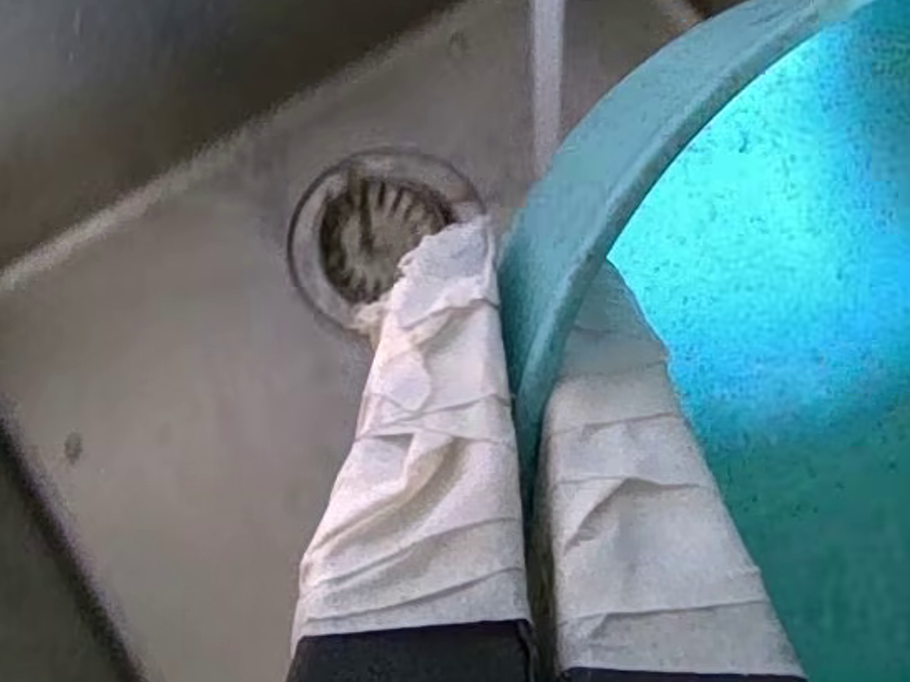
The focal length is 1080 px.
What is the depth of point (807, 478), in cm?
18.5
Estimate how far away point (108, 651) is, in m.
0.53
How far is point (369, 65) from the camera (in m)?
0.65
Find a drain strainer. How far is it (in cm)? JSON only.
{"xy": [389, 198], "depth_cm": 62.3}
